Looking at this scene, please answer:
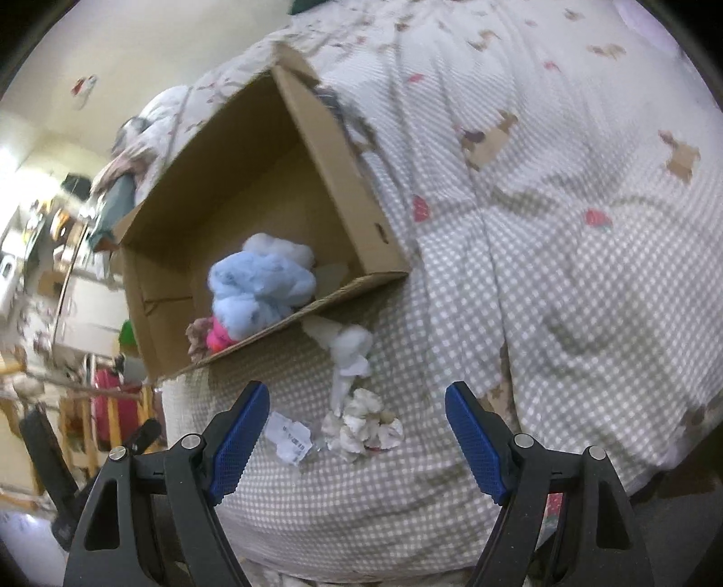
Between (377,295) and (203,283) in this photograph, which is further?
(203,283)

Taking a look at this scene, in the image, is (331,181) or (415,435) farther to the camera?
(415,435)

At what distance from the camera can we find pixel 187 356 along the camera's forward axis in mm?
298

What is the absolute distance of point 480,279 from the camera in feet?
0.548

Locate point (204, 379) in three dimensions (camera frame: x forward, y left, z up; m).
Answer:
(0.303, 0.195, -0.083)

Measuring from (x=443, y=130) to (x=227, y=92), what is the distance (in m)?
0.909

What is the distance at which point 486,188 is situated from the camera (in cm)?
19.3

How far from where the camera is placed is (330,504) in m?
0.182

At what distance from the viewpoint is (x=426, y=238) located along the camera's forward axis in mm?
200

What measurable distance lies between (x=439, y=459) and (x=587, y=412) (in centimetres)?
10.2

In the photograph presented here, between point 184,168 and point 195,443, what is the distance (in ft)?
0.829

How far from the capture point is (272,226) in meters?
0.270

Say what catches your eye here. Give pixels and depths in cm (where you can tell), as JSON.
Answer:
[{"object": "box", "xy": [343, 144]}, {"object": "duck", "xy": [217, 336], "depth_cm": 26.3}, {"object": "blue cloth", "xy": [257, 285], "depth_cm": 20.1}, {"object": "paper scrap", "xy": [288, 436], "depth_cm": 22.2}, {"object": "crumpled cloth", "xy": [362, 424], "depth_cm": 17.3}, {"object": "white wad", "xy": [347, 343], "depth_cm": 17.6}]

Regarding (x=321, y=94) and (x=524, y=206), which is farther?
(x=321, y=94)

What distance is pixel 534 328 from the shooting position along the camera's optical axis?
14.2 centimetres

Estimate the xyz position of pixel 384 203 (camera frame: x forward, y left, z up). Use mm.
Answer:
(232, -22, 96)

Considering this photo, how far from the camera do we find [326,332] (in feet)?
0.602

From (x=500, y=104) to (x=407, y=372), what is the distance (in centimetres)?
25.3
